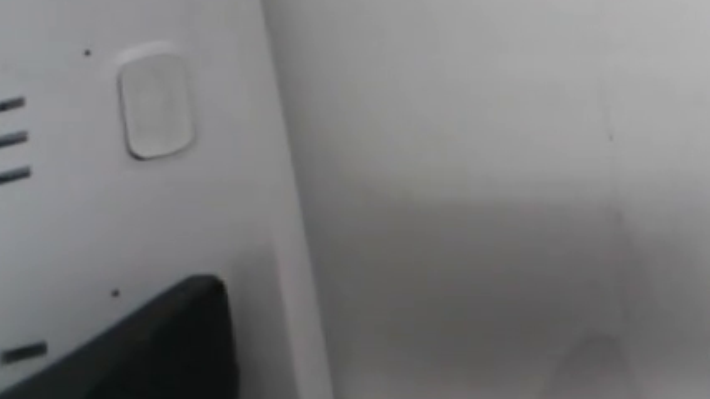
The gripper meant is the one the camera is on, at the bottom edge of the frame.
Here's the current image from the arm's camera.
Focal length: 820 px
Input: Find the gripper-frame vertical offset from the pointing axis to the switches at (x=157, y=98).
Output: up: 0.034 meters
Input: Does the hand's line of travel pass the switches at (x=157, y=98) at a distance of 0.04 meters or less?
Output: no
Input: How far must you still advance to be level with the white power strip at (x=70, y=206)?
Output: roughly 0.020 meters
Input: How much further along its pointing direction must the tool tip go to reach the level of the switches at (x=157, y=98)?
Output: roughly 0.031 meters
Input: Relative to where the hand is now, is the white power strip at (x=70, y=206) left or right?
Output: left
